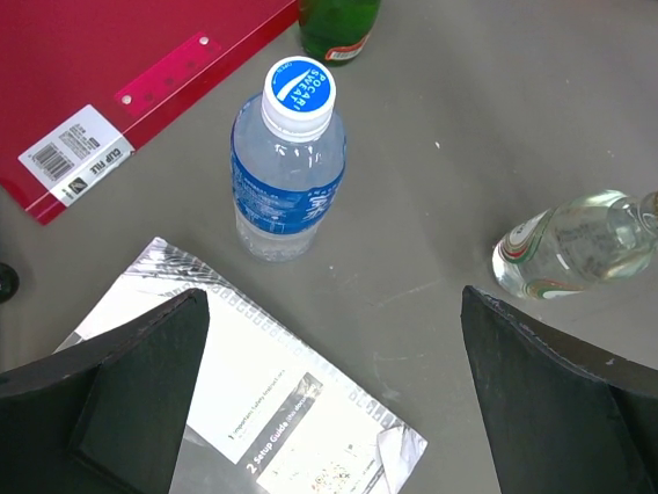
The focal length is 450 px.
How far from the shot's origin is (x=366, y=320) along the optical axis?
14.66 inches

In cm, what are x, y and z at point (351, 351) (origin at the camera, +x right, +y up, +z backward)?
(1.8, -8.4, -36.5)

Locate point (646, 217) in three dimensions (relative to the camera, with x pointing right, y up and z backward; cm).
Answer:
(18.1, 1.7, -25.4)

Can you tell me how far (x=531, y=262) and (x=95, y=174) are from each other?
0.348 m

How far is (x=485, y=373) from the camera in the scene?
12.2 centimetres

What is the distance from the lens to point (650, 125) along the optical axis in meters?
0.461

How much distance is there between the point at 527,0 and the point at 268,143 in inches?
16.83

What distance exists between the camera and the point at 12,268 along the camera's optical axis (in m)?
0.313

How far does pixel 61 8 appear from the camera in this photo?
39.3cm

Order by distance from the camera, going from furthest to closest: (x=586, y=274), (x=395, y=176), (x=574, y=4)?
(x=574, y=4), (x=395, y=176), (x=586, y=274)

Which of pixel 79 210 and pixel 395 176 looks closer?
pixel 79 210

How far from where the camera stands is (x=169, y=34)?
396mm

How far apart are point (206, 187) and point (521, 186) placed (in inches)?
11.33

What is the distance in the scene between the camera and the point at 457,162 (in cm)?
41.9

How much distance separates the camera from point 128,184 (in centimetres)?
37.2

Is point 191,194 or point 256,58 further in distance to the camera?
point 256,58

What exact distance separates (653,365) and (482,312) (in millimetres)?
378

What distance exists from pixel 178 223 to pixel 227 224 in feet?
0.129

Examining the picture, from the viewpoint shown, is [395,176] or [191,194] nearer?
[191,194]

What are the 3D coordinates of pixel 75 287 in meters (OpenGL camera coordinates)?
(-0.195, -0.031, -0.347)

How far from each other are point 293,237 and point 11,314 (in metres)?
0.226

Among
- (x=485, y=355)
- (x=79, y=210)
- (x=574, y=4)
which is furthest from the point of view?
(x=574, y=4)

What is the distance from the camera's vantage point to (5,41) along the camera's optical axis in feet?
1.247
